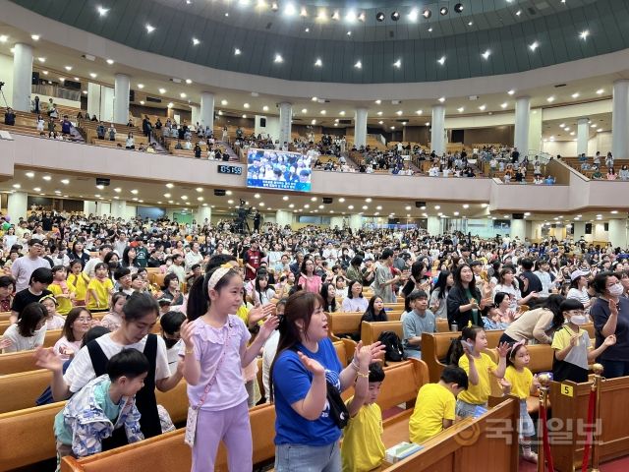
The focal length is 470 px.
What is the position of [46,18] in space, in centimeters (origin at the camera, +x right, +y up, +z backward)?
(-1254, 1020, -2219)

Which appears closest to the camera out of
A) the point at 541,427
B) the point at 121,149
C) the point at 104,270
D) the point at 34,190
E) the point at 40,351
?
the point at 40,351

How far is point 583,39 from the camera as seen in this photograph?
24.9 meters

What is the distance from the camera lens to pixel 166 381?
2713 millimetres

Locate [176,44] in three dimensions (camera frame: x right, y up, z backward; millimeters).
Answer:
(-8003, 11079, -27453)

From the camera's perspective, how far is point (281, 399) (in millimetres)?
2146

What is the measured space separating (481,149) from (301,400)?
1287 inches

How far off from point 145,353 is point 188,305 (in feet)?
1.18

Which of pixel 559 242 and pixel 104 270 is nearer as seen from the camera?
pixel 104 270

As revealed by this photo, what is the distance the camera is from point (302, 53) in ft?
100

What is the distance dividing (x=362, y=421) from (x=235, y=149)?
25.7 meters

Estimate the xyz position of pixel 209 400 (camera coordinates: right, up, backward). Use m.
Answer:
(-0.56, -0.88, -2.52)

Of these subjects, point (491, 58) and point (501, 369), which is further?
point (491, 58)

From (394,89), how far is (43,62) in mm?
20343

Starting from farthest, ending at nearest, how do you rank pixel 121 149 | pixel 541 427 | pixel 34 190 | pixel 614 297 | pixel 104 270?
1. pixel 34 190
2. pixel 121 149
3. pixel 104 270
4. pixel 614 297
5. pixel 541 427

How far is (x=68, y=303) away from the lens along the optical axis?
22.1ft

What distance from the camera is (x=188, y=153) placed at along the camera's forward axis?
24281 mm

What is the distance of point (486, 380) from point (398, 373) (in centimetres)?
91

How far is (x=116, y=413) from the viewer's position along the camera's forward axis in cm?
246

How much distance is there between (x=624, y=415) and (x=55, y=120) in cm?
2395

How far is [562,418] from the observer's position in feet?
13.7

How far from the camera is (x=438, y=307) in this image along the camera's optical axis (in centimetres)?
672
